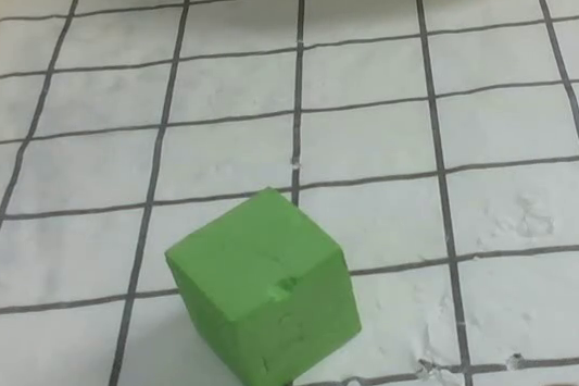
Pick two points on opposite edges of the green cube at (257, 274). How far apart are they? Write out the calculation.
True size ~ 4.5 cm
Endpoints: (217, 219), (321, 360)
Apparent size = sqrt((321 - 217)**2 + (360 - 219)**2) = 175 px
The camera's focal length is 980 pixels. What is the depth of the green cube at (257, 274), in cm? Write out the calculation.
Depth = focal length * true size / apparent size = 980 * 4.5 / 175 = 25.2 cm
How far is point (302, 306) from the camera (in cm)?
23.8
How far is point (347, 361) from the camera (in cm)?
25.6
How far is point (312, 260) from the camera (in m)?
0.236
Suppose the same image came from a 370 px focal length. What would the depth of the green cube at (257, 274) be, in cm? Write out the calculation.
Depth = focal length * true size / apparent size = 370 * 4.5 / 175 = 9.5 cm
